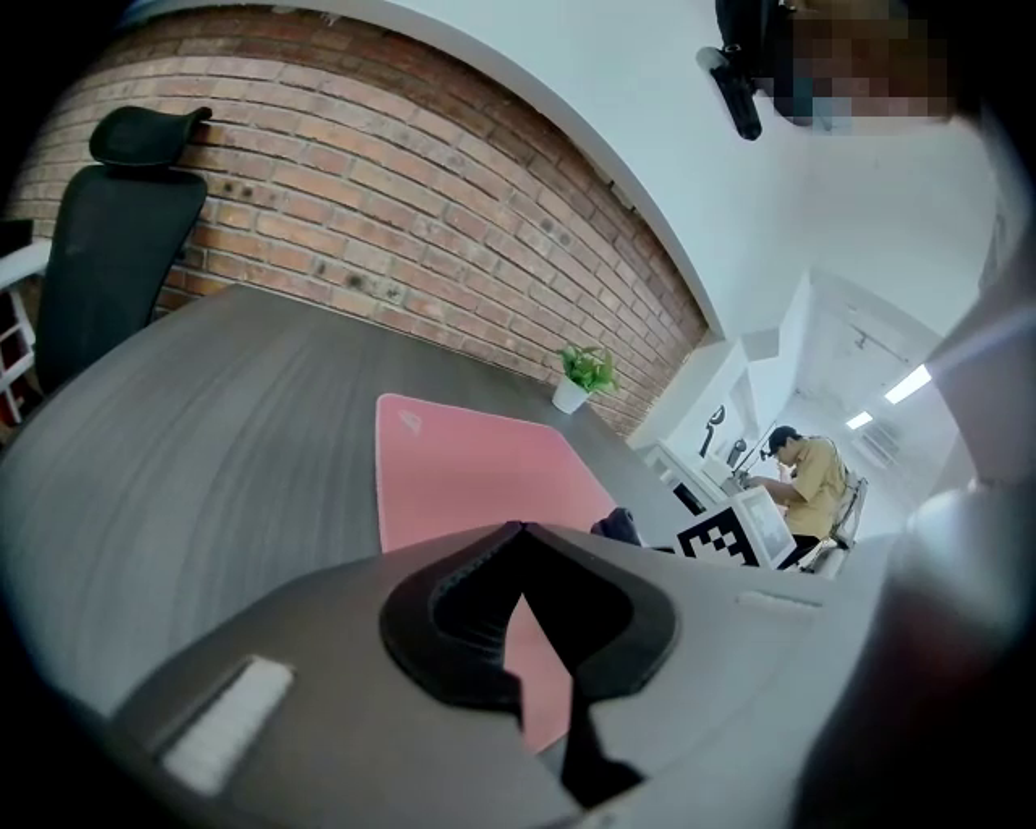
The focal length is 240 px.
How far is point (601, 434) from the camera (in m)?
0.763
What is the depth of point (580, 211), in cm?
59.7
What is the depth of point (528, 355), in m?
0.819
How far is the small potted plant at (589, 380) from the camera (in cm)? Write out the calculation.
Real size ≈ 16.5 cm
Endpoints: (562, 377), (615, 384)
Apparent size = √((615 − 562)² + (384 − 377)²) = 53 px
Depth = focal length × real size / apparent size = 240 × 16.5 / 53 = 74.7 cm
